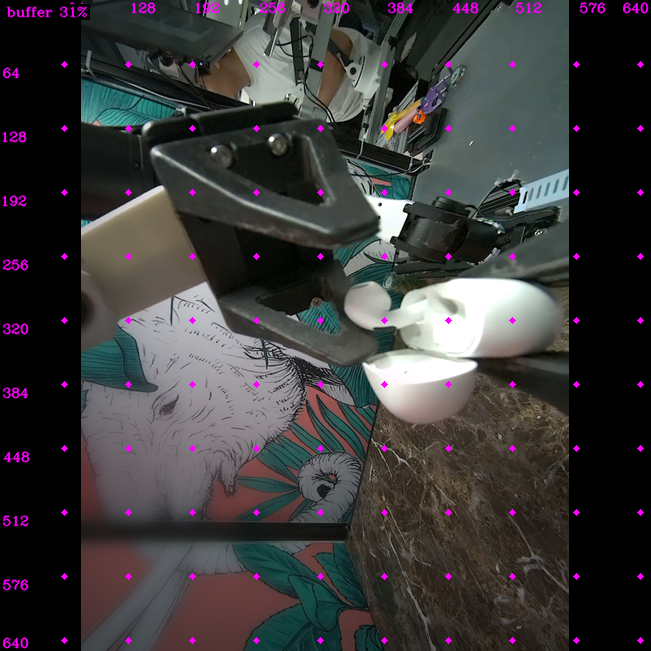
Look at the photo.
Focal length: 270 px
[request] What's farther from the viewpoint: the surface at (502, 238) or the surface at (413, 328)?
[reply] I'd go with the surface at (502, 238).
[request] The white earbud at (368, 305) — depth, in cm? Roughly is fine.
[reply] Looks like 10 cm.
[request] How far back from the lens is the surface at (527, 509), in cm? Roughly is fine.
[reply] 34 cm, roughly.
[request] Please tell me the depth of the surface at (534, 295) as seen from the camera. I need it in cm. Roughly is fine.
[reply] About 6 cm.
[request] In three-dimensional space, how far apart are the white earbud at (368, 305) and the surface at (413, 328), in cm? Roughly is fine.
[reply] About 2 cm.
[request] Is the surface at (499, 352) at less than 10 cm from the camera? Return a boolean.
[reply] true
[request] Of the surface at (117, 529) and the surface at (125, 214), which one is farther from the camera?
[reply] The surface at (117, 529) is further.
